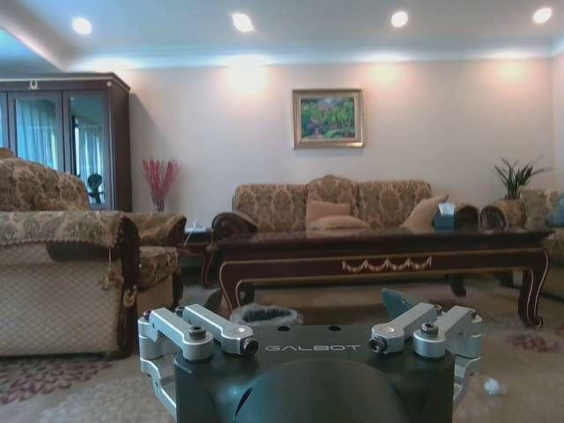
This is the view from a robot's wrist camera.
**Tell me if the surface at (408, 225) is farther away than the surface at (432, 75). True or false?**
False

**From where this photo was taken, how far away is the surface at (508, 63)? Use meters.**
3.98 m

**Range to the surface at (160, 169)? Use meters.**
3.77 m

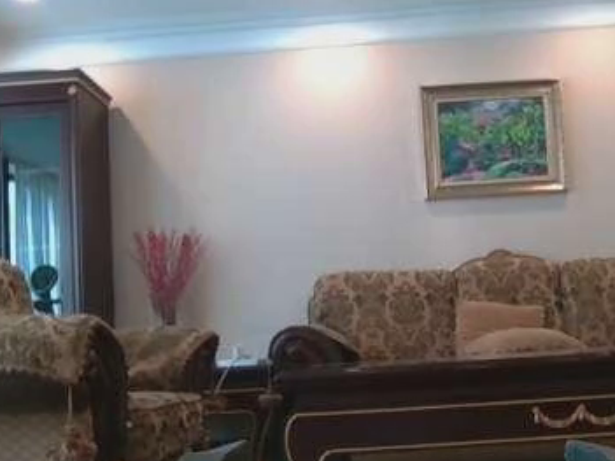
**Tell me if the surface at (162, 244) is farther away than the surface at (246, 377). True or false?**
True

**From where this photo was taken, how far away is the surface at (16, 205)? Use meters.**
3.80 m

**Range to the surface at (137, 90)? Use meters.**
4.24 m

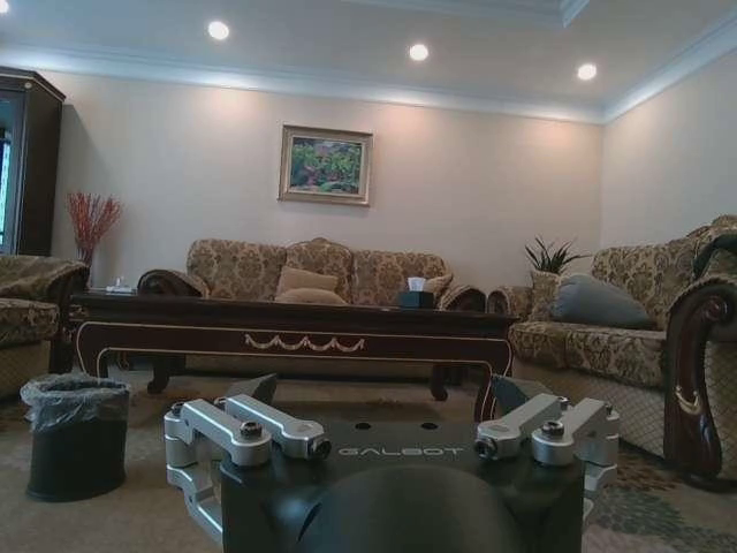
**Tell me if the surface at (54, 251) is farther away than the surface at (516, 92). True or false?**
False

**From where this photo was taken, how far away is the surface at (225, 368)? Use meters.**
2.91 m

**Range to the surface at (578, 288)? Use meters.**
2.39 m

